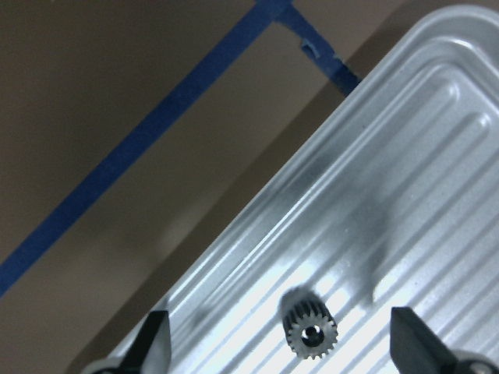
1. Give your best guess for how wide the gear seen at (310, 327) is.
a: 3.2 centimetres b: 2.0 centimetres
b
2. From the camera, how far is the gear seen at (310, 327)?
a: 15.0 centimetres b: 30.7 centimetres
a
